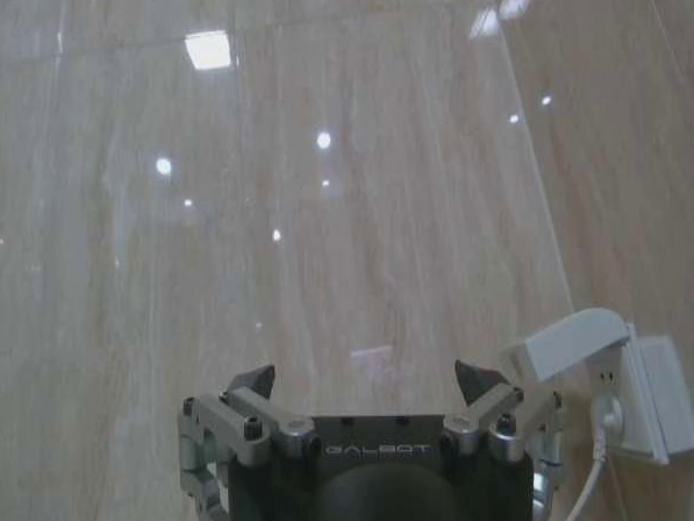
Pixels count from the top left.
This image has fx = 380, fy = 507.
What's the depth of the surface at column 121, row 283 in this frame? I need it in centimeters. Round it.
46 centimeters
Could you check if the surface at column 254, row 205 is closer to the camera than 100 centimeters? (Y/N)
Y
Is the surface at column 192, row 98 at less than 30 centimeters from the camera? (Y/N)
N
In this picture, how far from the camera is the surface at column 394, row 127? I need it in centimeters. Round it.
53 centimeters
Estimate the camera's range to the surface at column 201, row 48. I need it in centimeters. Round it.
57 centimeters
